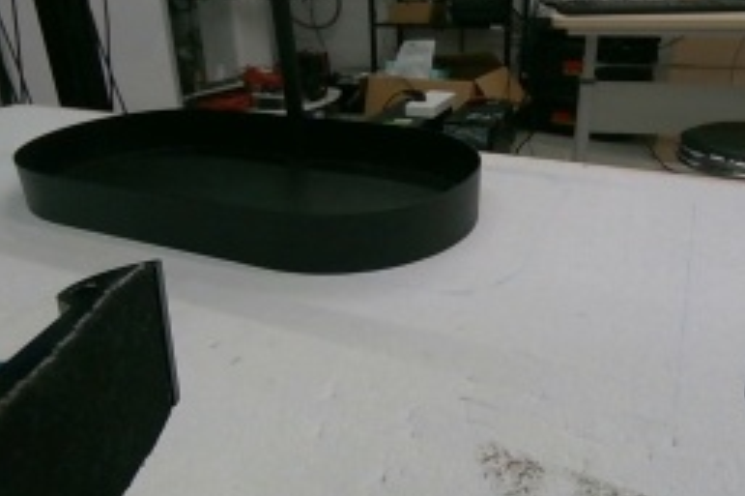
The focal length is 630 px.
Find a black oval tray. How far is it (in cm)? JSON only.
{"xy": [311, 195], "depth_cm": 39.4}
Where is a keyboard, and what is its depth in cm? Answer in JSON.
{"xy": [584, 4], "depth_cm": 140.8}
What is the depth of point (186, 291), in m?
0.283
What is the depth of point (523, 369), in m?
0.222
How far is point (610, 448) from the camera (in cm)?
18.6
